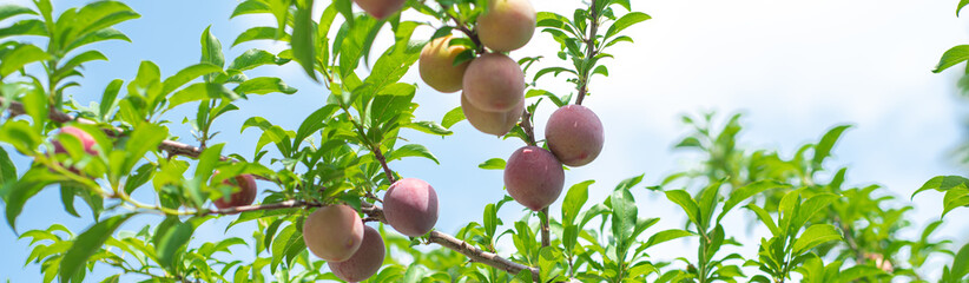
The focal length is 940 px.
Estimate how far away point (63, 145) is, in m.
0.645
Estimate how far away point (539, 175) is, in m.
0.794
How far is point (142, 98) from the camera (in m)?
0.733
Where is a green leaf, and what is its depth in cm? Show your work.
Pixel: (200, 93)
Edge pixels: (169, 99), (235, 92)
Apparent size = √((235 − 169)² + (99 − 92)²) = 66 px
Actual size ≈ 5.4 cm
Depth = focal length × actual size / apparent size = 940 × 5.4 / 66 = 76.9 cm
